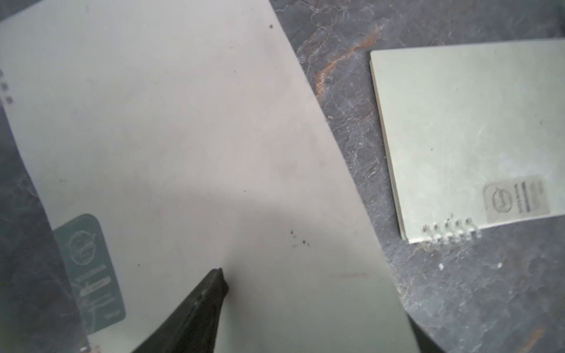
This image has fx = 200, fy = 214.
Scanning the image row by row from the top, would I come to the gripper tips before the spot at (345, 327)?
Yes
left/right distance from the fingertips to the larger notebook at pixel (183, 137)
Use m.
0.058 m left
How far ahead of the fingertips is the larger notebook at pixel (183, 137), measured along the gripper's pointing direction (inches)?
Approximately 1.8 in
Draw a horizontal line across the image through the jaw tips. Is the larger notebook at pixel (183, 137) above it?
Yes
